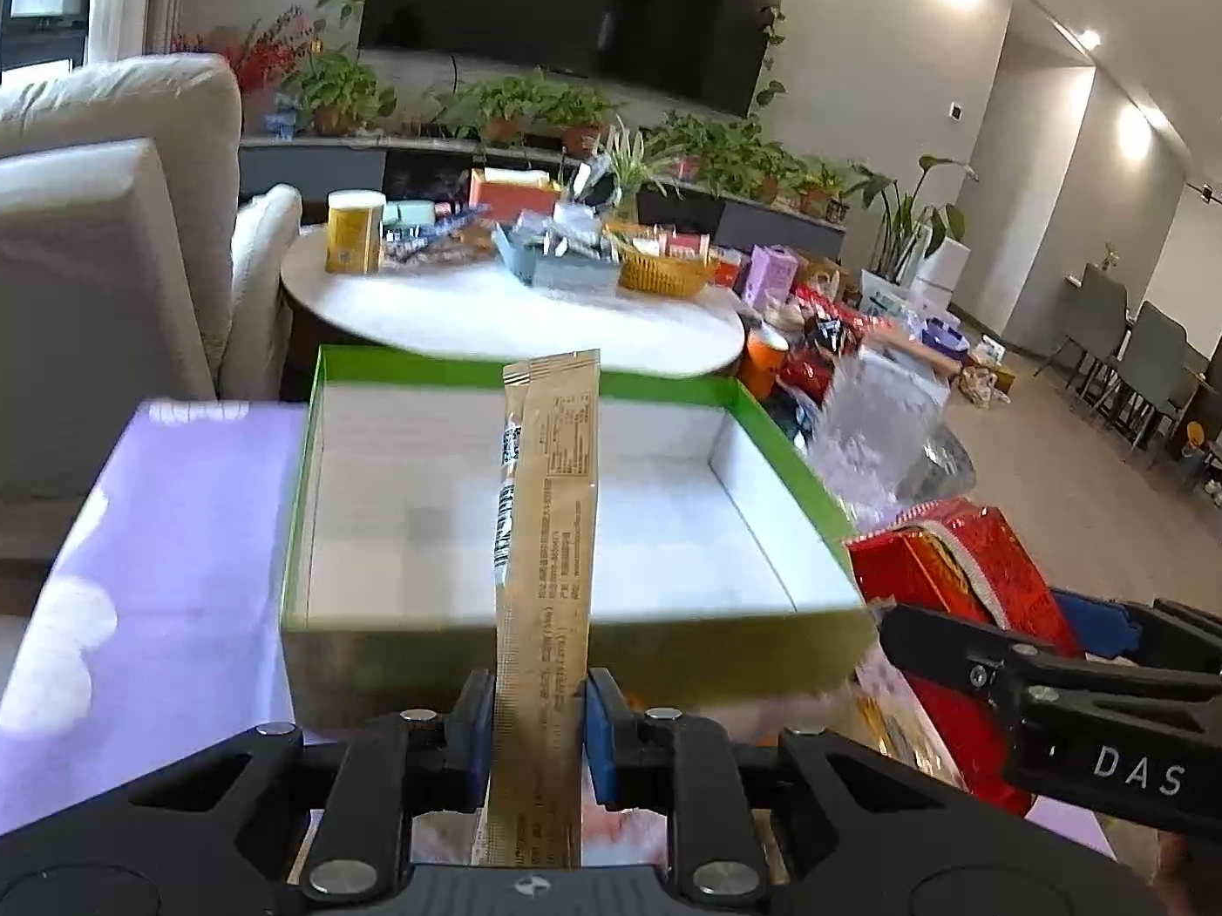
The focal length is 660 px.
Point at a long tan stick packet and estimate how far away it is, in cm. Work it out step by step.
Location: (546, 552)
Edge pixels: (496, 606), (589, 610)
Size in the image = √((589 − 496)² + (610 − 606)²) = 93 px
Real size ≈ 1.9 cm
Depth = focal length × real size ÷ size in the image = 660 × 1.9 ÷ 93 = 13.5 cm
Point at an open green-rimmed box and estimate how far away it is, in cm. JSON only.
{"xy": [786, 465], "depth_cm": 37.1}
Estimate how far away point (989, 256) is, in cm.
295.2
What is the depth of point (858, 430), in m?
0.401
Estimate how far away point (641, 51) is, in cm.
193.2
